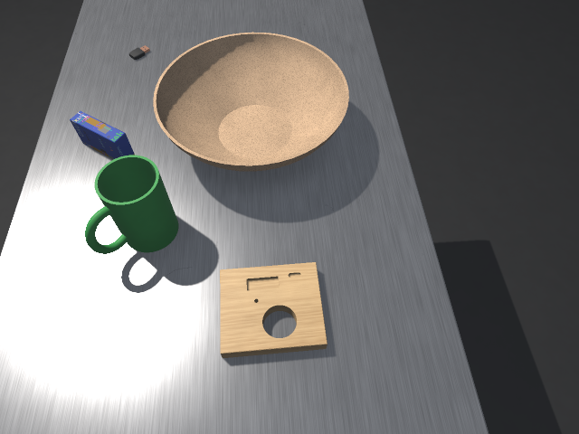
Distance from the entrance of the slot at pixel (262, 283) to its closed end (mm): 4 mm
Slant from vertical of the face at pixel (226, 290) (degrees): 90 degrees
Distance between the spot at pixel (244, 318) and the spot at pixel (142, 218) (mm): 151 mm
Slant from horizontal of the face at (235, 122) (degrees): 0 degrees
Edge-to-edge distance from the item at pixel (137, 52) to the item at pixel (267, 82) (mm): 144 mm
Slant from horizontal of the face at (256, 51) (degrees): 53 degrees
